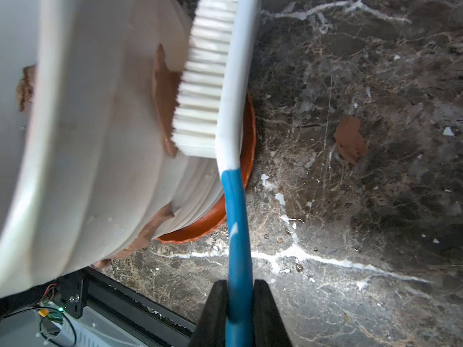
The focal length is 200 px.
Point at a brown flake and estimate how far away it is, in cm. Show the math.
Pixel: (350, 139)
Endpoints: (344, 118), (356, 164)
Apparent size = sqrt((356 - 344)**2 + (164 - 118)**2) = 48 px
Real size ~ 3.9 cm
Depth = focal length * real size / apparent size = 200 * 3.9 / 48 = 16.2 cm
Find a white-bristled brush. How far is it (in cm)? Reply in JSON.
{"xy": [205, 84], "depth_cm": 9.3}
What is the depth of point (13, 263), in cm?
6.9
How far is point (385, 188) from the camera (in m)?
0.165
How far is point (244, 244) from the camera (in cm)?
8.0
